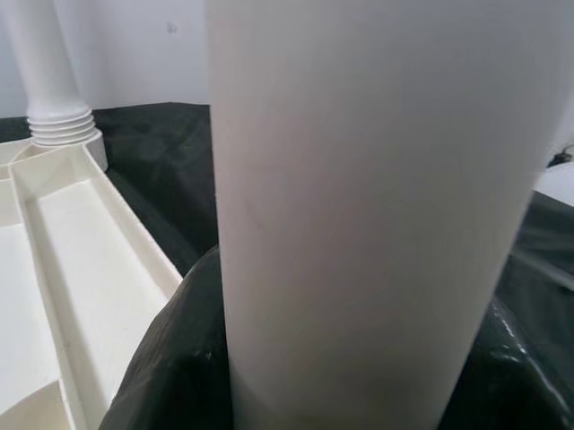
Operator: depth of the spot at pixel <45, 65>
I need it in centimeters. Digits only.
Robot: 36.2
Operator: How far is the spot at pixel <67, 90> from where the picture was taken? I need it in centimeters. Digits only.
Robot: 37.5
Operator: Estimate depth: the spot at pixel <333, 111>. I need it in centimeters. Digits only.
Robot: 4.6
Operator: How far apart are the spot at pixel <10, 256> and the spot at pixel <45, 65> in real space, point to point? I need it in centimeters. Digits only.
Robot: 20.8
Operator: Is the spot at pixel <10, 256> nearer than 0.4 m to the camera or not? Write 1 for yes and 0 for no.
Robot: 1
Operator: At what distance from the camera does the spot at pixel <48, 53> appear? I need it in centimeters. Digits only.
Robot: 36.0
